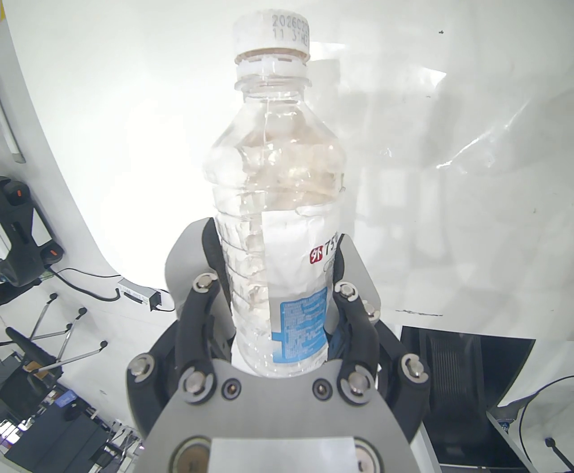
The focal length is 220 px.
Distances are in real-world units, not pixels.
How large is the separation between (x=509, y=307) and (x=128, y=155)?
0.338 meters

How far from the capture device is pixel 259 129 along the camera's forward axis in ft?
0.263

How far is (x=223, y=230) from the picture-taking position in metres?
0.097

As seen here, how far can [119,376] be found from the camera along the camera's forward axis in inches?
87.29

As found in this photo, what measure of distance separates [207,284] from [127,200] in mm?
176

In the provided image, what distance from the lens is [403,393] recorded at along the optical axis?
0.064m

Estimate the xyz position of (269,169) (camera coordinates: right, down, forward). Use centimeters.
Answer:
(-0.3, -2.5, 7.9)

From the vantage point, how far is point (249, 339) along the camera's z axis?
121 millimetres

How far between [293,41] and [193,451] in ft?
0.424

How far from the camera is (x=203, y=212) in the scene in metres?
0.189

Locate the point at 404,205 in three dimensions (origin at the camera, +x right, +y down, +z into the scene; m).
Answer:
(0.085, -0.022, 0.142)

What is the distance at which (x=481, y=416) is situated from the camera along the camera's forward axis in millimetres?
497

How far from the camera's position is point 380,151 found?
130 millimetres

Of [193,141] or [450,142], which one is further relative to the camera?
[193,141]

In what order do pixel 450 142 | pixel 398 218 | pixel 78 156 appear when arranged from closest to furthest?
pixel 450 142
pixel 398 218
pixel 78 156

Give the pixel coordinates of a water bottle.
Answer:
(276, 197)

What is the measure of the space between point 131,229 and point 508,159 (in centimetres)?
31.4

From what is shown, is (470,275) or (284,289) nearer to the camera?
(284,289)
